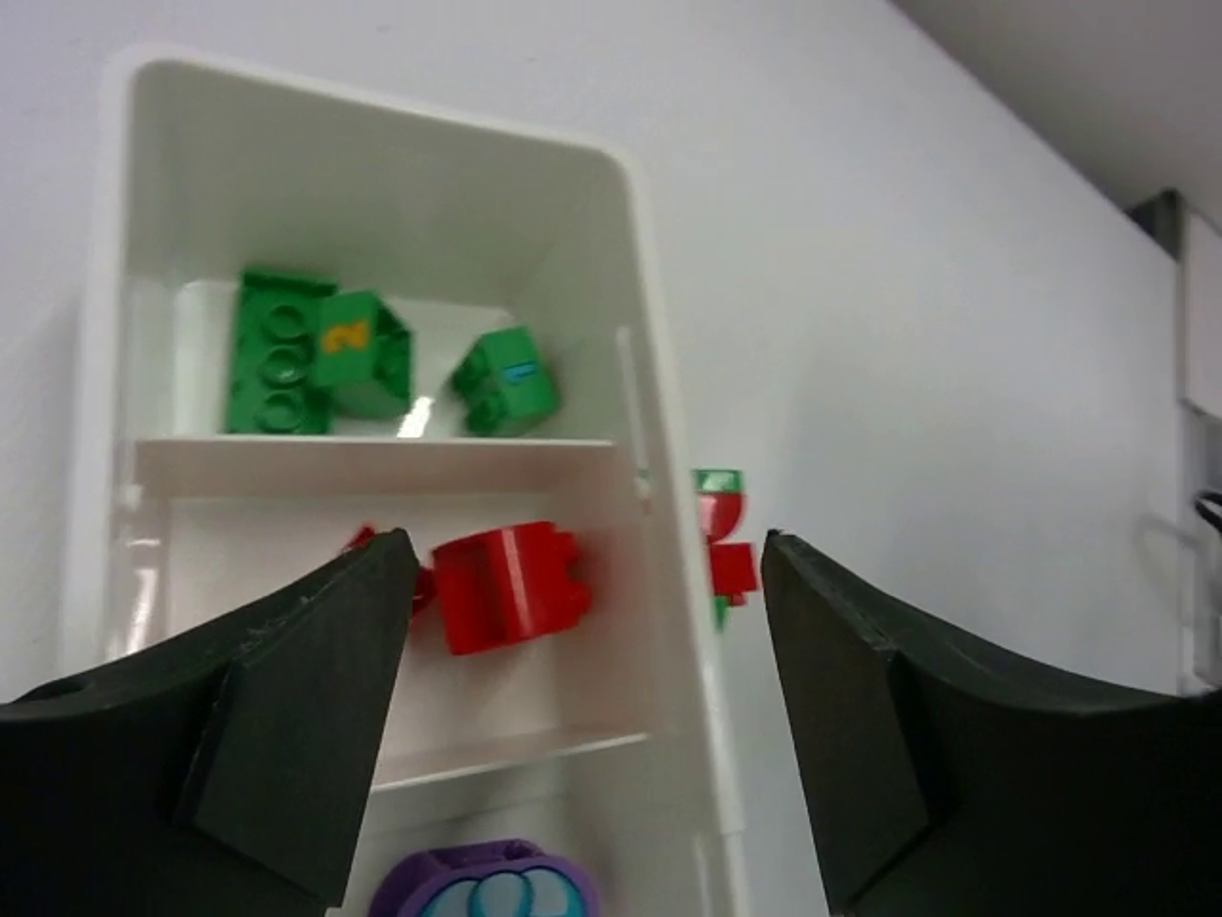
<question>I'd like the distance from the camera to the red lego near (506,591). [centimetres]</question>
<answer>Approximately 21.4 centimetres</answer>
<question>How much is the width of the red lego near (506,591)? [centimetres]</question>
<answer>Approximately 4.0 centimetres</answer>
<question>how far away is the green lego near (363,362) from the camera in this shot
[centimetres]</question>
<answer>Approximately 23.2 centimetres</answer>
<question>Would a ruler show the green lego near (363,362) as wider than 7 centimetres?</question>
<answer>No</answer>
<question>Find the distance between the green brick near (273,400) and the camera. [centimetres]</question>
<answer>Approximately 23.6 centimetres</answer>
